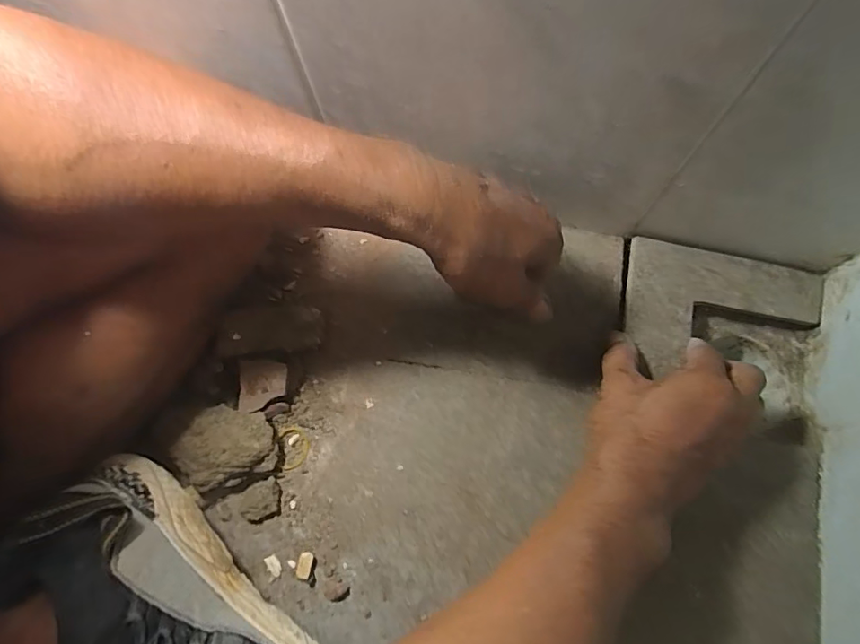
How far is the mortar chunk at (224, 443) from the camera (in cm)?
39.2
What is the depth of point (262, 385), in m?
0.397
